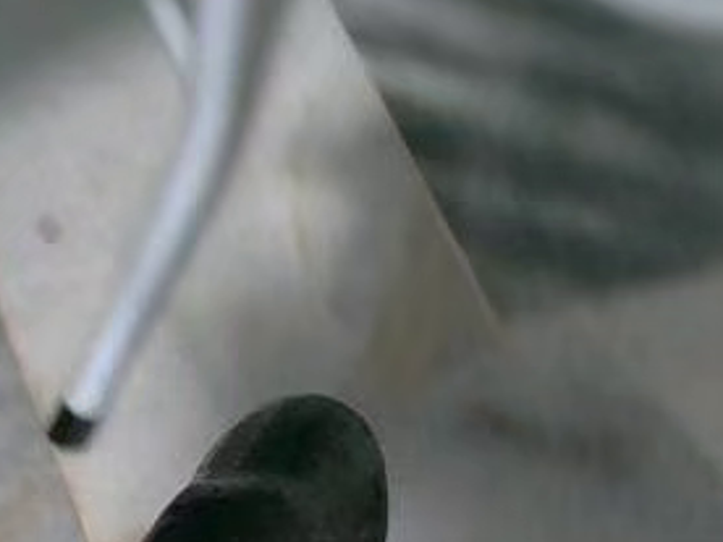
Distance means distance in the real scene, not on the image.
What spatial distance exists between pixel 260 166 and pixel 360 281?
4.18 inches

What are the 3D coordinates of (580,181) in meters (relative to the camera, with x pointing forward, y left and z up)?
(0.691, -0.142, 0.058)

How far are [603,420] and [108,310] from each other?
31.8 cm

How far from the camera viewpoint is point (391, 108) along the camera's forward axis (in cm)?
73.2

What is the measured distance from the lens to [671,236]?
0.668 meters

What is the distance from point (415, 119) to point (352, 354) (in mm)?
163

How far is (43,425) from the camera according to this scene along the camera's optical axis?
72.9cm

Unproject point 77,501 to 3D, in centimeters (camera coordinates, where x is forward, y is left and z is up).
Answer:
(71.1, 17.8, -14.8)

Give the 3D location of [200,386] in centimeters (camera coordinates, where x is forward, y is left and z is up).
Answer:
(71.1, 10.1, -7.5)

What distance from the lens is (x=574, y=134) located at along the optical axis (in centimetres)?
70.0

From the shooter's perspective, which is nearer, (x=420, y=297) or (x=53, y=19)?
(x=420, y=297)

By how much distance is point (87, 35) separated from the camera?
0.818m

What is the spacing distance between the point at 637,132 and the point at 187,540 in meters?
0.657

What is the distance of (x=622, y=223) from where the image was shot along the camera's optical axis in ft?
2.222

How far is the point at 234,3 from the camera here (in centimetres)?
52.6

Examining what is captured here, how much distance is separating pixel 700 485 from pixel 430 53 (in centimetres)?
33.6

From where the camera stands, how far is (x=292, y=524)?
0.076 m

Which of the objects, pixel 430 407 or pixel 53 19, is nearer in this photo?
pixel 430 407

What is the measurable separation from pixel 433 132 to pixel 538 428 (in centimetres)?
20.9

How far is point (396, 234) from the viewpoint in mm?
708
